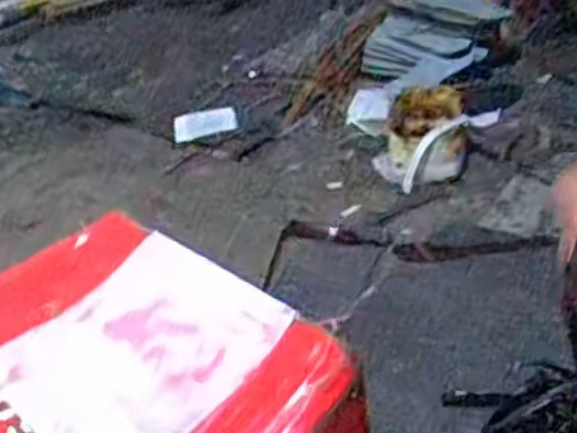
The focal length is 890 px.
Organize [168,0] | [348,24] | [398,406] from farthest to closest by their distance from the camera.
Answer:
1. [168,0]
2. [348,24]
3. [398,406]

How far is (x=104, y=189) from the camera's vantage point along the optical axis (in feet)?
5.344

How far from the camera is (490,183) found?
138.9 cm

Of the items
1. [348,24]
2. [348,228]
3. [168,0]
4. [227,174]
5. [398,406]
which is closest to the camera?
[398,406]

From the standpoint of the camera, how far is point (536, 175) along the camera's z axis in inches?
54.34

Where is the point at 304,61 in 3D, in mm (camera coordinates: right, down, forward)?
(32, -314, 1798)

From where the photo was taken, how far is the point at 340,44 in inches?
69.97

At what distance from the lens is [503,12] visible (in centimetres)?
162.9

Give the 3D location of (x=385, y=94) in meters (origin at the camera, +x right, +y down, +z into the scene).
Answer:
(0.180, -0.226, 1.652)

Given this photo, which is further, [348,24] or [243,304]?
[348,24]

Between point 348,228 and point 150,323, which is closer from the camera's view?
point 150,323

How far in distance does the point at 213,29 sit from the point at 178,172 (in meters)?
0.584

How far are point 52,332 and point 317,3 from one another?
144.7 cm

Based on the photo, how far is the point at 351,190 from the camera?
1.454m

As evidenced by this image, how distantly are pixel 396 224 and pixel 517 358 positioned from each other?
0.346 m

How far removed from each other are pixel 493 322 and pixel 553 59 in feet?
2.441

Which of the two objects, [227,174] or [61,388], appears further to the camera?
[227,174]

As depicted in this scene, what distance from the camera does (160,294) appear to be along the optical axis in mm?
524

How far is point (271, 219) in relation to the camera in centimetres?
147.0

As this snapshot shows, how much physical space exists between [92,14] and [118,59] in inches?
16.94

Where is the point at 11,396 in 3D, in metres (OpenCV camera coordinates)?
(-0.151, 0.098, 0.485)

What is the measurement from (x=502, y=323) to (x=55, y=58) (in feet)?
4.484

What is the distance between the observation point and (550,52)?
5.413 feet
